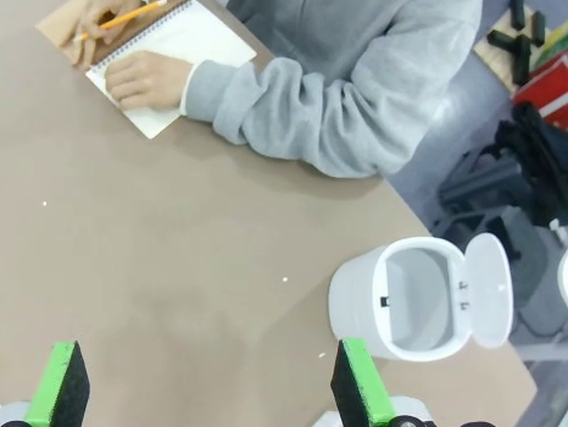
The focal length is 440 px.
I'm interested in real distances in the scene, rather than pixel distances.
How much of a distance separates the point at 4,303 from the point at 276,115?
41.5 centimetres

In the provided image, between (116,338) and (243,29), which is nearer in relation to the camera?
(116,338)

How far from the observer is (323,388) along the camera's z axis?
0.541 meters

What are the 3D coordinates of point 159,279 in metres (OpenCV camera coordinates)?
(-0.153, 0.081, 0.525)

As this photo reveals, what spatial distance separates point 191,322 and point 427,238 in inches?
11.61

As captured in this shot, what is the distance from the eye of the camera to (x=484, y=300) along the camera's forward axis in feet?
1.393

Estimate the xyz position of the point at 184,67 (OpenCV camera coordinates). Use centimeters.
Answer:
(-12.6, -19.1, 54.8)

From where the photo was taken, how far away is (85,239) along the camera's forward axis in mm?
514

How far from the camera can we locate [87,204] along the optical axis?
20.66 inches

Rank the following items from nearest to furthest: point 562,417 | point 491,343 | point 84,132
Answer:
point 491,343, point 84,132, point 562,417

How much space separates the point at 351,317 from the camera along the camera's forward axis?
1.637 feet

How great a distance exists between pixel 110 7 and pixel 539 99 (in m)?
1.931

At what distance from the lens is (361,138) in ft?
1.792

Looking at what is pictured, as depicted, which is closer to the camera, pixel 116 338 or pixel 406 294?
pixel 116 338

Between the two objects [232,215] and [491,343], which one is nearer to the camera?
[491,343]

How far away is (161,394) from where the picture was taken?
0.490m

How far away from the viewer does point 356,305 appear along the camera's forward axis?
0.488 m

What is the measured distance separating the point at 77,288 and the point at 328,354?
32.9cm

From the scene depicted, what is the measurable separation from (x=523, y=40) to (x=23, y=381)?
247.0cm

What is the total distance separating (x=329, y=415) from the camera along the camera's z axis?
0.512 metres

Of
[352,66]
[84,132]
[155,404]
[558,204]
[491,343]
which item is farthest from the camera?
[558,204]

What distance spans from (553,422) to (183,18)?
2.090 meters

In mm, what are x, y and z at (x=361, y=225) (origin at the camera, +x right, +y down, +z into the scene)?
(108, 15, 611)
